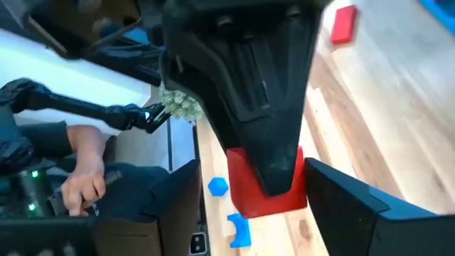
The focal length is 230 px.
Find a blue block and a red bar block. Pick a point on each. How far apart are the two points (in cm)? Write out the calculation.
Blue block: at (218, 187), depth ~ 51.3 cm
Red bar block: at (342, 36), depth ~ 39.2 cm
Offset in the image plane ~ 36.1 cm
Depth offset = 51.3 - 39.2 = 12.1 cm
Distance = sqrt(offset in the image plane**2 + depth offset**2) = sqrt(36.1**2 + 12.1**2) = 38.1 cm
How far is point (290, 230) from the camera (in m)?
0.395
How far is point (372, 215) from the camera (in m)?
0.059
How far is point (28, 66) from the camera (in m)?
2.504
